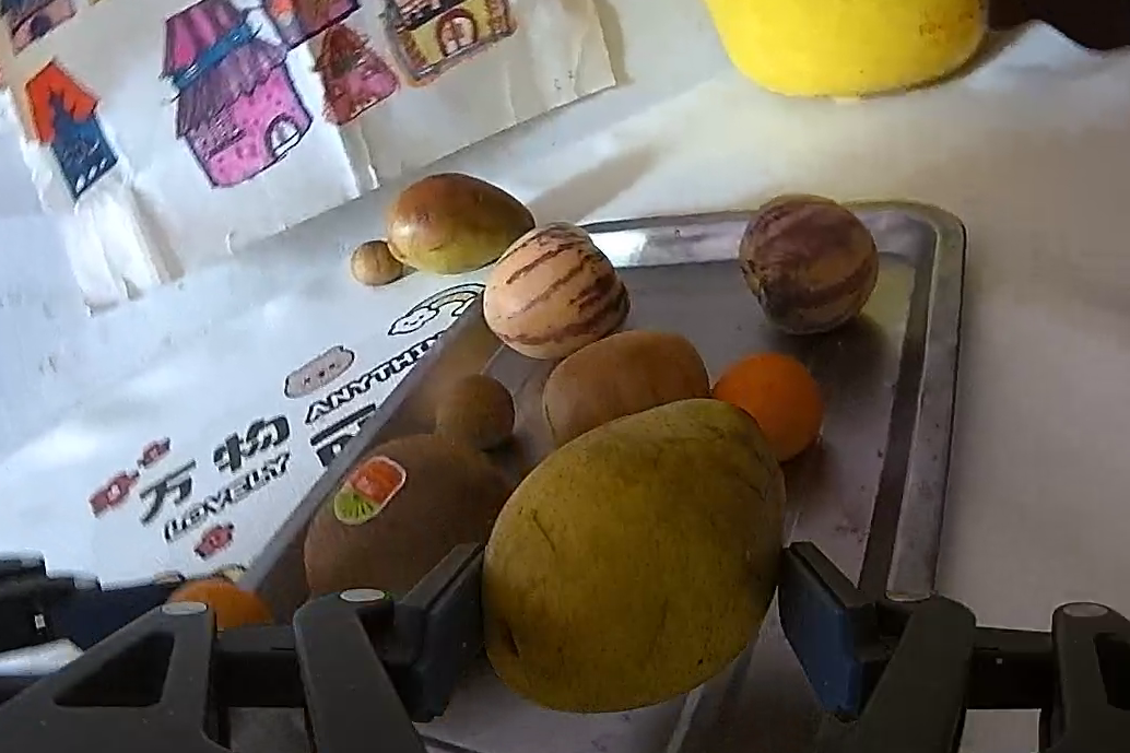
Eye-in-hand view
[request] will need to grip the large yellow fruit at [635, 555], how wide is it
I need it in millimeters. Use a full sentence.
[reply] The width across the large yellow fruit at [635, 555] works out to 48mm.
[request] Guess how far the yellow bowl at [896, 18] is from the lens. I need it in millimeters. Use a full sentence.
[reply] The distance from the camera to the yellow bowl at [896, 18] is 397mm.
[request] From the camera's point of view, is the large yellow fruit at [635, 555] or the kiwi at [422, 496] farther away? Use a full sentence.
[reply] Of the kiwi at [422, 496] and the large yellow fruit at [635, 555], the more remote from the camera is the kiwi.
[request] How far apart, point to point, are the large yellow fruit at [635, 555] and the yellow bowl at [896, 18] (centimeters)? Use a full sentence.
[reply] The yellow bowl at [896, 18] lies at a distance from the large yellow fruit at [635, 555] of about 37.7cm.
